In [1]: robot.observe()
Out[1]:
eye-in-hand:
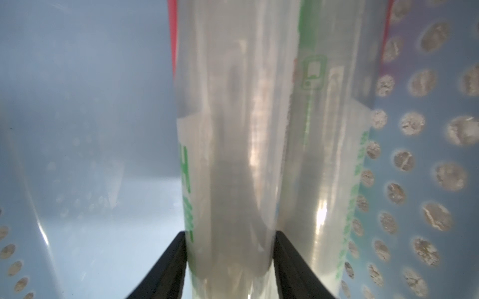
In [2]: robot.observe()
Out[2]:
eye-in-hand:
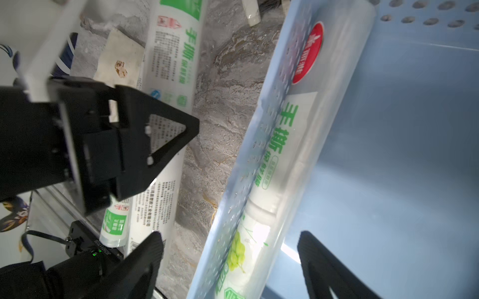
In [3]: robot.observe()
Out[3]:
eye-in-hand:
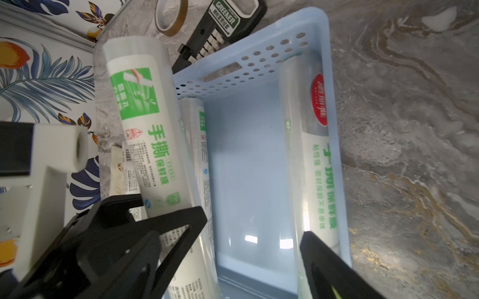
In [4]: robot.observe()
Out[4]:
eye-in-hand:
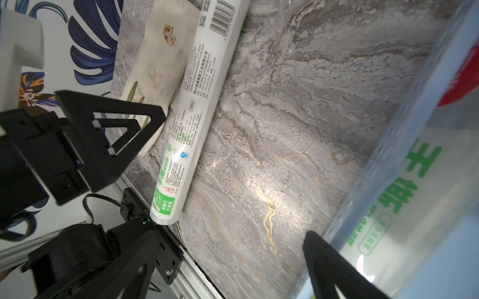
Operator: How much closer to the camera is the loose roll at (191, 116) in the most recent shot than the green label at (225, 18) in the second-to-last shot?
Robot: 2.2 in
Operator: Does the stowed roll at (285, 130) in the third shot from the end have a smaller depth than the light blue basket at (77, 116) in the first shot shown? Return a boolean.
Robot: false
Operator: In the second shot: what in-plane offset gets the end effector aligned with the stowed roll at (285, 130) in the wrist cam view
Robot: 1.8 in right / 1.3 in up
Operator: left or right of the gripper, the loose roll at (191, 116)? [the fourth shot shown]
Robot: left
